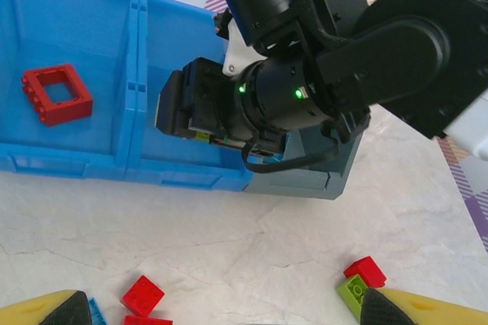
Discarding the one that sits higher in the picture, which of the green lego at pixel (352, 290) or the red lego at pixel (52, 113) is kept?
the green lego

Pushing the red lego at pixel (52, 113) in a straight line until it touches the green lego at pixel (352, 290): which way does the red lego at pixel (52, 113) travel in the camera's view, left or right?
right

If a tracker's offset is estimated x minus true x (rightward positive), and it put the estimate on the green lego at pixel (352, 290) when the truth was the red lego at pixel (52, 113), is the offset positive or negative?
positive

